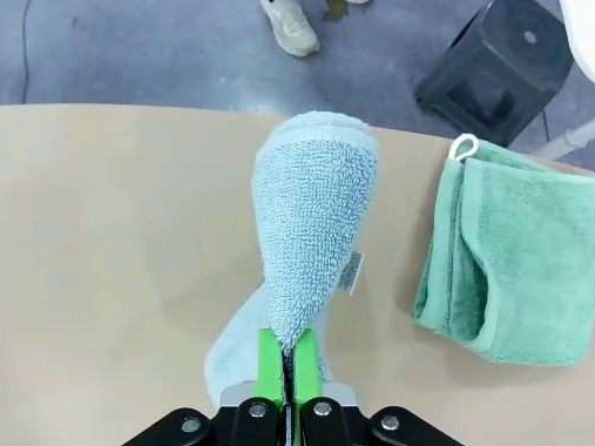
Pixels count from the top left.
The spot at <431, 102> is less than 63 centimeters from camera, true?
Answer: no
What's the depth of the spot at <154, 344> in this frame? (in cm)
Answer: approximately 35 centimeters
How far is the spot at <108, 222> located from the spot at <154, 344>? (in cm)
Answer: approximately 12 centimeters
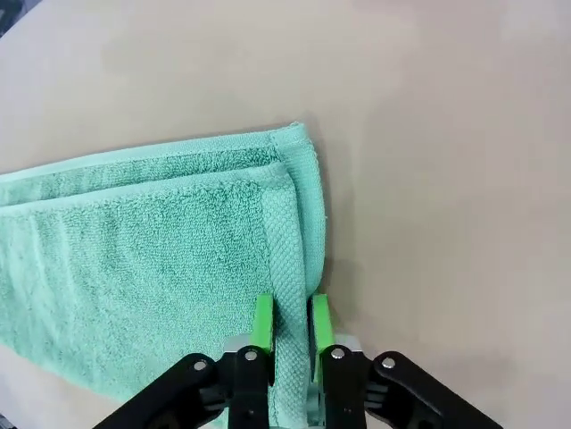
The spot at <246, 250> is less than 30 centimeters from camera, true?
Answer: yes
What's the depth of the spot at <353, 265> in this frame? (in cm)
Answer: approximately 15 centimeters
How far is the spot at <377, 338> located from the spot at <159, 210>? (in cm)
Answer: approximately 13 centimeters
